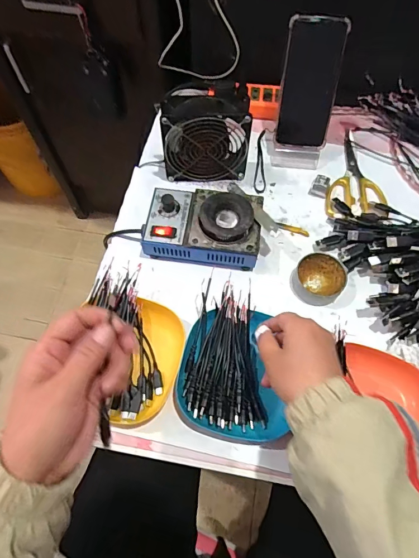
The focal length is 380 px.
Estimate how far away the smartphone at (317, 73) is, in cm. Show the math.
Edge pixels: (321, 15), (303, 146)
True size parallel to the image plane ~ 19.0 cm
Apparent size = sqrt((321 - 303)**2 + (146 - 15)**2) = 132 px
Distance = focal length * true size / apparent size = 380 * 19.0 / 132 = 54.7 cm
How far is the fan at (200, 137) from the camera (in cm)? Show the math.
Edge pixels: (206, 83), (206, 182)
True size parallel to the image plane ~ 14.0 cm
Apparent size = 182 - 83 = 99 px
Distance = focal length * true size / apparent size = 380 * 14.0 / 99 = 53.7 cm
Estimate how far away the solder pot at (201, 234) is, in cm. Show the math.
Edge pixels: (142, 226), (260, 242)
True size parallel to the image plane ~ 15.7 cm
Apparent size = sqrt((260 - 142)**2 + (242 - 226)**2) = 119 px
Distance = focal length * true size / apparent size = 380 * 15.7 / 119 = 50.1 cm
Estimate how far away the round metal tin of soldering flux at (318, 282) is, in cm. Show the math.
Edge pixels: (290, 279), (347, 279)
True size parallel to the image plane ~ 7.5 cm
Apparent size = 347 - 290 = 57 px
Distance = focal length * true size / apparent size = 380 * 7.5 / 57 = 50.0 cm
